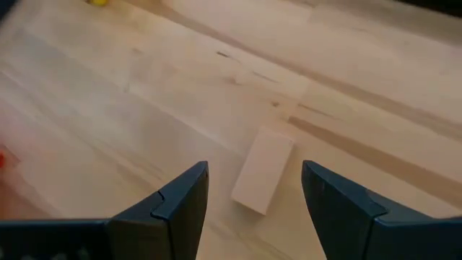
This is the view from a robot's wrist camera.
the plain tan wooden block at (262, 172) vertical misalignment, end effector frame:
Down: 1.5 in.
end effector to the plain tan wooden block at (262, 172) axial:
2.4 in.
